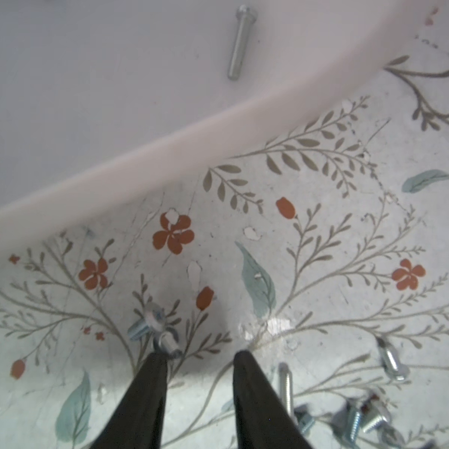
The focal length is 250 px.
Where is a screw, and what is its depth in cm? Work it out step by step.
Location: (397, 370)
Opposite edges: (376, 339), (404, 380)
Span in pixels = √((404 - 376)² + (380 - 339)²) = 50 px
Actual span ≈ 2.2 cm
Distance from the camera = focal length × actual span / span in pixels = 250 × 2.2 / 50 = 11.0 cm
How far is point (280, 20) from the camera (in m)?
0.094
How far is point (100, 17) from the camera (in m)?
0.090
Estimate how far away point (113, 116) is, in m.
0.096
